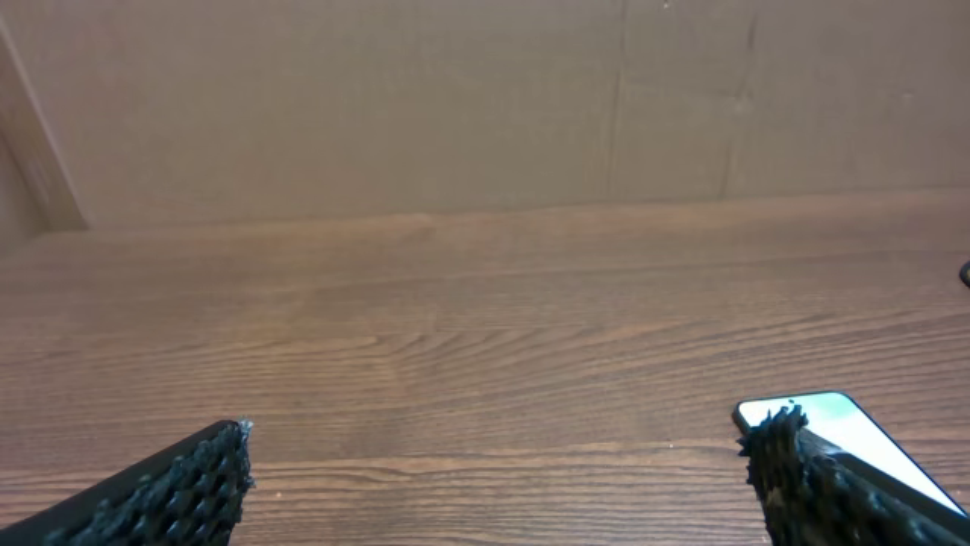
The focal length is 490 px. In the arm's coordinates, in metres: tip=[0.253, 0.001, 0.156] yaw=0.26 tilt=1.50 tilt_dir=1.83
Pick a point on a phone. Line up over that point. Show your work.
Phone: pixel (843, 425)
Going straight down, the gripper lands: below the image
Offset right in the image ≈ 0.209 m
Offset up in the image ≈ 0.143 m
Image right, in the arm's axes = (cos(yaw), sin(yaw)) = (cos(0.26), sin(0.26)) = (0.966, 0.257)
Image up, in the arm's axes = (-sin(yaw), cos(yaw)) = (-0.257, 0.966)
Move = offset right × image right + offset up × image up = 0.209 × (0.966, 0.257) + 0.143 × (-0.257, 0.966) = (0.165, 0.192) m
Goal = tip + move = (0.253, 0.001) + (0.165, 0.192) = (0.418, 0.193) m
Distance to move = √(0.165² + 0.192²) = 0.253 m
Lined up before the move (within 0.02 m)? 0.253 ≥ 0.02, so no
